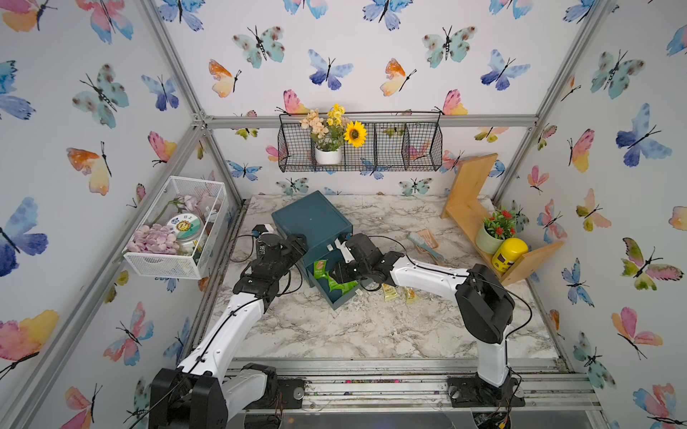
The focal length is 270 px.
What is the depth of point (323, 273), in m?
0.881
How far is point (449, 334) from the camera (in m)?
0.863
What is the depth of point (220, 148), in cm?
105.3
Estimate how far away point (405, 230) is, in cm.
112.3
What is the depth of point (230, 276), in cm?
99.2
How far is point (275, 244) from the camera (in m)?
0.620
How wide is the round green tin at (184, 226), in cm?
8.5
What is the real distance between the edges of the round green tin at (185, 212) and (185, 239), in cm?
7.5
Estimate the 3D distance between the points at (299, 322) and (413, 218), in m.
0.623
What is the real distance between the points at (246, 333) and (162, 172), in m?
0.549
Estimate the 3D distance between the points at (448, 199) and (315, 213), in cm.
54.4
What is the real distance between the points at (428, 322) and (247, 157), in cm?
92.8
